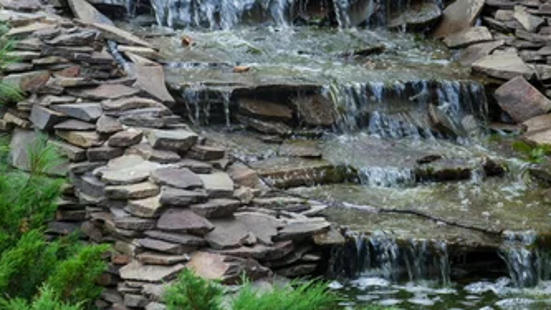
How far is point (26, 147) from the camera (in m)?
7.191
